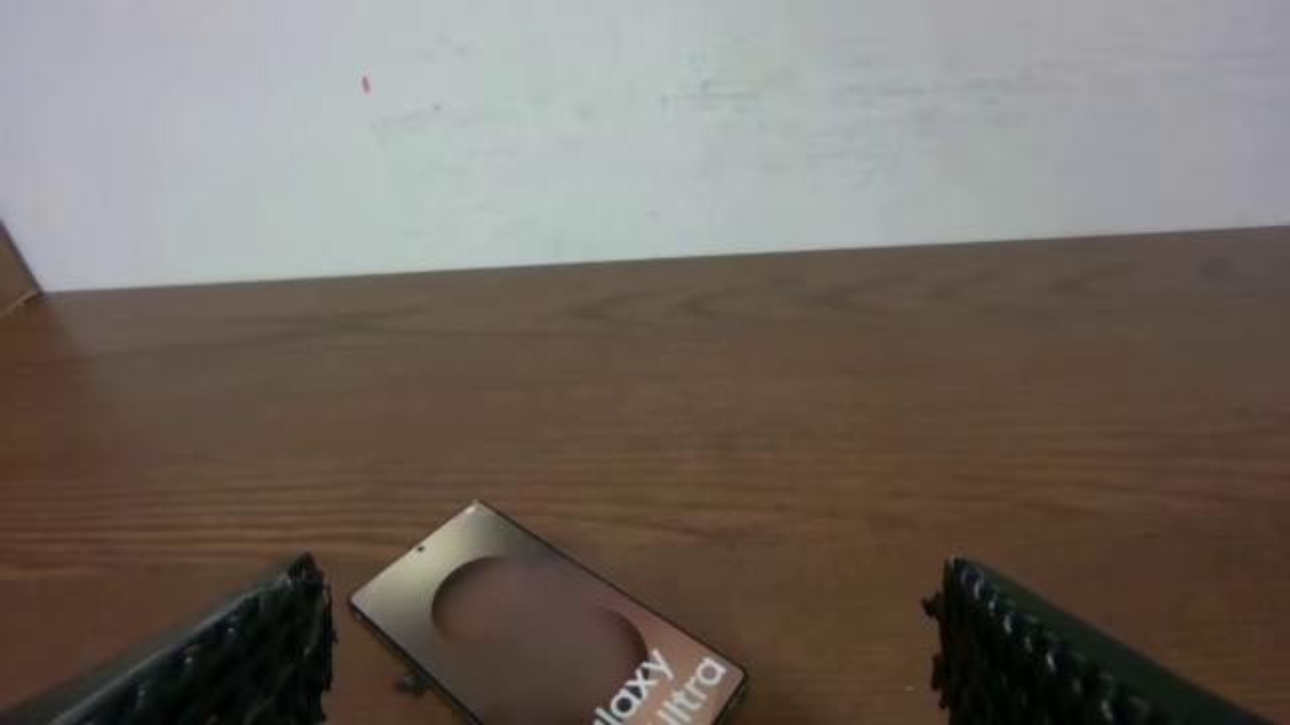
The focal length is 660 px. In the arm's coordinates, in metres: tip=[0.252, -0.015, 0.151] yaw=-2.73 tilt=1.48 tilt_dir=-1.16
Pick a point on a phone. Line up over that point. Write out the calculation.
Phone: at (539, 651)
Spot straight below the gripper: below the picture
Error right in the picture ≈ -0.050 m
Error up in the picture ≈ 0.103 m
Picture right, in the arm's axes = (cos(yaw), sin(yaw)) = (cos(-2.73), sin(-2.73)) = (-0.916, -0.400)
Picture up, in the arm's axes = (-sin(yaw), cos(yaw)) = (0.400, -0.916)
Move = error right · picture right + error up · picture up = -0.050 · (-0.916, -0.400) + 0.103 · (0.400, -0.916) = (0.087, -0.074) m
Target = tip + move = (0.252, -0.015) + (0.087, -0.074) = (0.339, -0.089) m
Length of the move = √(0.087² + (-0.074)²) = 0.114 m
Lined up already (within 0.02 m)? 0.114 ≥ 0.02, so no
